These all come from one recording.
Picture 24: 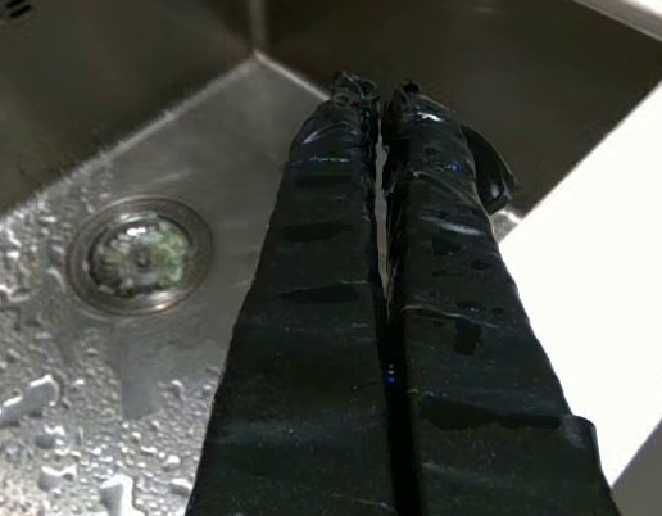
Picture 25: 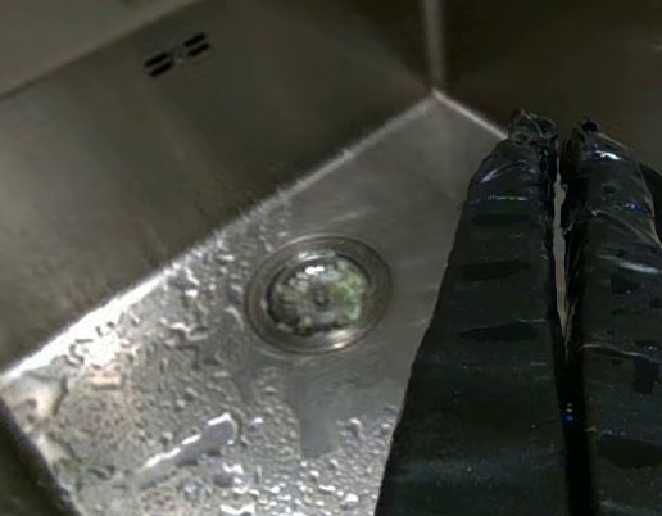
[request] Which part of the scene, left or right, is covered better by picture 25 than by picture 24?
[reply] left
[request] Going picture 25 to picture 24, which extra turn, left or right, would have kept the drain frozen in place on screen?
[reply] left
